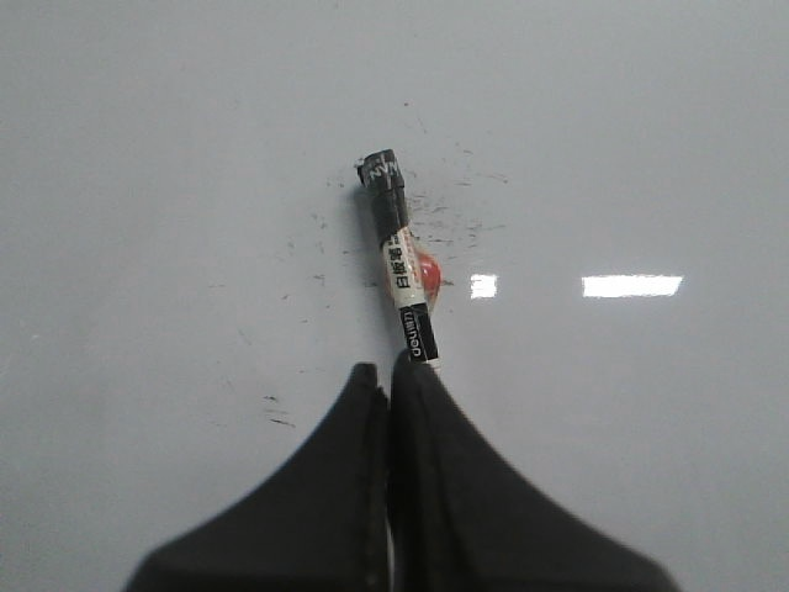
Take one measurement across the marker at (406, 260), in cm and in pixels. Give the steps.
Physical span ≈ 1.8 cm
Edges: (385, 266), (419, 257)
Span in pixels = √((419 − 385)² + (266 − 257)²) = 35 px
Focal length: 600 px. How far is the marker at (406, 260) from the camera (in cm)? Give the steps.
Distance = focal length × physical span ÷ span in pixels = 600 × 1.8 ÷ 35 = 30.9 cm
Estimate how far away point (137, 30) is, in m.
0.332
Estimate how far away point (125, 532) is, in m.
0.315
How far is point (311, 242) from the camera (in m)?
0.321
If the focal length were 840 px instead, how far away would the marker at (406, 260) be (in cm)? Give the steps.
Distance = focal length × physical span ÷ span in pixels = 840 × 1.8 ÷ 35 = 43.2 cm
